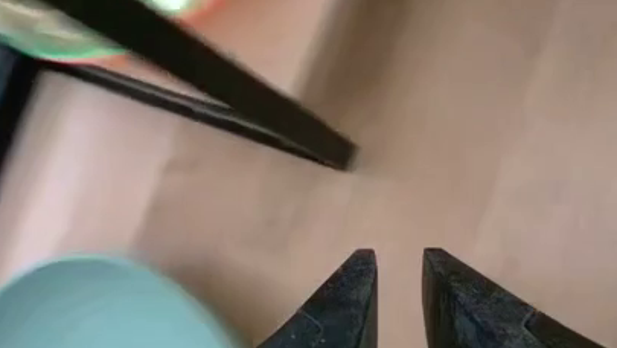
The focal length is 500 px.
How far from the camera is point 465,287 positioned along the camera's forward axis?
0.08m

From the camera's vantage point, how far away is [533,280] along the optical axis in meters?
0.14

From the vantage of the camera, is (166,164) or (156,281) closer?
(156,281)

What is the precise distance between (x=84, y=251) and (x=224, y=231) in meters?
0.08

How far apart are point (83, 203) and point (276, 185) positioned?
0.369ft

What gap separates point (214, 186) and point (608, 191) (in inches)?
5.82

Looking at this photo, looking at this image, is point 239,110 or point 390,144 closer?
point 239,110

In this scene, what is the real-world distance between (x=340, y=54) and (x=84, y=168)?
0.14m

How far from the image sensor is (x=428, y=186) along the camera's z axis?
6.49 inches

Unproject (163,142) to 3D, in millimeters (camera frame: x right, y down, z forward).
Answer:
(-65, -14, 233)

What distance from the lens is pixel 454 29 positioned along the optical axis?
0.17m

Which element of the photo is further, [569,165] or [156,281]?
[156,281]

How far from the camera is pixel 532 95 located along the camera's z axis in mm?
154

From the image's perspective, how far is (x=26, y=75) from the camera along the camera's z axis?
0.29 metres

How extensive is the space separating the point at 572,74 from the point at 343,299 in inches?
4.61

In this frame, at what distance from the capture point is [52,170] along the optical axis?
0.27 metres

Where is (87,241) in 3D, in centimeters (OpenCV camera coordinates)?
(-10.4, 3.3, 24.3)

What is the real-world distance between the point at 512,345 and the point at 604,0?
13.5 centimetres

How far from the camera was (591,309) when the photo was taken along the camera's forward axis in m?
0.13

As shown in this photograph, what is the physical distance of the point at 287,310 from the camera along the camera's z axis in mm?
181

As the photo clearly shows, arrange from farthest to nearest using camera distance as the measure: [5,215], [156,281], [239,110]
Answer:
[5,215] → [156,281] → [239,110]

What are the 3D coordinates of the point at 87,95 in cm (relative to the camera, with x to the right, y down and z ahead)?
(-11.4, -4.1, 26.9)

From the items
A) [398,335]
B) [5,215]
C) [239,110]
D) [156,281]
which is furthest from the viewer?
[5,215]
